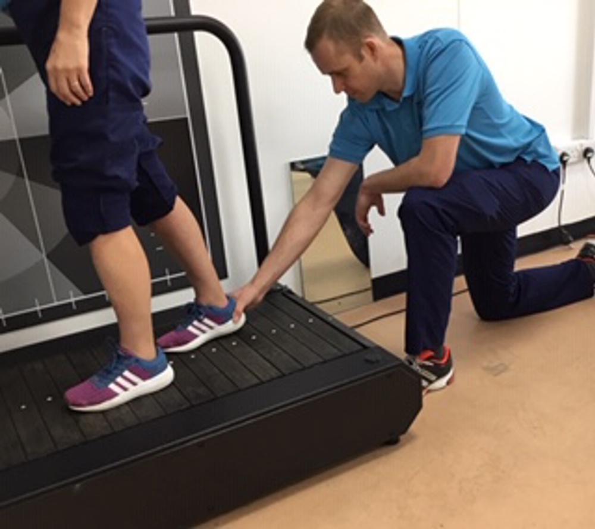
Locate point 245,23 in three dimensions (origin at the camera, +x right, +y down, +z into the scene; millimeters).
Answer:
(-146, -677, 1939)

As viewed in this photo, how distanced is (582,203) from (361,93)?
1.50 meters

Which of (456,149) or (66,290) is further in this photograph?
(66,290)

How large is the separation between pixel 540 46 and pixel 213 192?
1324mm

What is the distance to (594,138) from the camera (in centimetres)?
266

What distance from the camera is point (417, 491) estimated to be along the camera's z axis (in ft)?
4.48

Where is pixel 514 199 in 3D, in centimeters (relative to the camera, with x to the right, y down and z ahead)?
(54, -16, 172)

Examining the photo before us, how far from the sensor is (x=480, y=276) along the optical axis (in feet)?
6.59

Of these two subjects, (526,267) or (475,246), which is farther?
(526,267)

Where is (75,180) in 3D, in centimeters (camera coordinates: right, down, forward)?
(-41, -15, 126)

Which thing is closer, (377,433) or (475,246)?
(377,433)

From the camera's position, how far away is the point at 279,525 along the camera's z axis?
131 cm

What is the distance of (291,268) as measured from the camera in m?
2.21

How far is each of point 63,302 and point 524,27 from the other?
1.79m

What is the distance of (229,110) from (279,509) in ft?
3.72

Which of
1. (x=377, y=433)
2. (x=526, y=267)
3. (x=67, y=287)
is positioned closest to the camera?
(x=377, y=433)

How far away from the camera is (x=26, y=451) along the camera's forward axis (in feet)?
4.09

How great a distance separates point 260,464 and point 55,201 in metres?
0.95

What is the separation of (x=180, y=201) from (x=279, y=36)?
70cm

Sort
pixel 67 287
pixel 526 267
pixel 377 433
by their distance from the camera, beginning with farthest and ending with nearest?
pixel 526 267 > pixel 67 287 > pixel 377 433

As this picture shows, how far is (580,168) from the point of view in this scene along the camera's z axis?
2686 mm

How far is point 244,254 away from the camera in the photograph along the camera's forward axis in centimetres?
214

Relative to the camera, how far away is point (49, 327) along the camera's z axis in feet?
6.26
